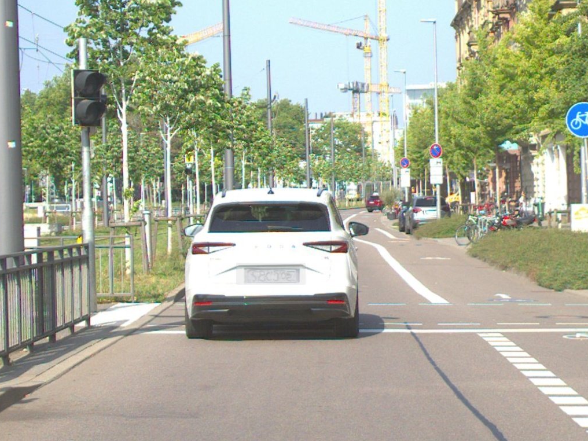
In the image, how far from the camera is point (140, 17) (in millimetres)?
34996

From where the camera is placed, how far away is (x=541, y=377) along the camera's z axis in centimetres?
1588

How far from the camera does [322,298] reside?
19.5 meters

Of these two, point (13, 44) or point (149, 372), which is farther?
point (13, 44)

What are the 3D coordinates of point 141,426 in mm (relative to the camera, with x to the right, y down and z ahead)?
(-975, 1311, 12722)

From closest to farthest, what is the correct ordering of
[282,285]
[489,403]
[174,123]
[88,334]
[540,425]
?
[540,425] → [489,403] → [282,285] → [88,334] → [174,123]

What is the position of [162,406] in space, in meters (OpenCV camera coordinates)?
(-0.92, 1.30, 13.99)

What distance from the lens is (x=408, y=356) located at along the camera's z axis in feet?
59.7

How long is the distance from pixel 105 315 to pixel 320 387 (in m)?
8.46

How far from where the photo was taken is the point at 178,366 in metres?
17.2

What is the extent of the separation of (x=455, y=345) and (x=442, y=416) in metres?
6.23

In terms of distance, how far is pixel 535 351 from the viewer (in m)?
18.5

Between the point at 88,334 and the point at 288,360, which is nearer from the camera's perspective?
the point at 288,360

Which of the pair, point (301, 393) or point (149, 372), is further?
point (149, 372)

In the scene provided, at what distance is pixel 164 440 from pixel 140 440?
0.17 meters

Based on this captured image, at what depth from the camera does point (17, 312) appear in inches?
679

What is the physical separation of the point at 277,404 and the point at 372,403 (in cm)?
67

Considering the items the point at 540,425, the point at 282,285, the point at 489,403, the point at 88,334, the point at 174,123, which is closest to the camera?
the point at 540,425

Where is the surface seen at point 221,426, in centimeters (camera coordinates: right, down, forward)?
(-46, 131, 1271)

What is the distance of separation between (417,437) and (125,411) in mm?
2377

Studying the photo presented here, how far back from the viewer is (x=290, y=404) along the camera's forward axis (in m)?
14.0

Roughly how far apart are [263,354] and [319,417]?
529 centimetres

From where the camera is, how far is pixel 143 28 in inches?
1392
